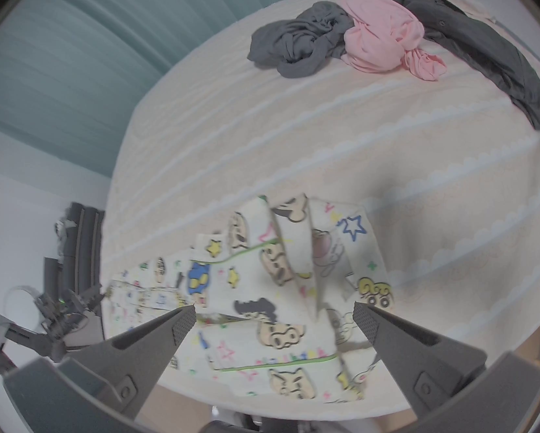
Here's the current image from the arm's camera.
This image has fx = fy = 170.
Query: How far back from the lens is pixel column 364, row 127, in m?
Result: Its depth is about 0.180 m.
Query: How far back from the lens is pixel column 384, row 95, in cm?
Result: That's 17.6 cm.
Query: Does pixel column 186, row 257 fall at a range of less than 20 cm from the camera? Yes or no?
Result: no
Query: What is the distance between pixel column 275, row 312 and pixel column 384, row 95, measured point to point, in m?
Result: That's roughly 0.303 m.
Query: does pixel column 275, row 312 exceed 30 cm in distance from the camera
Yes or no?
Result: no
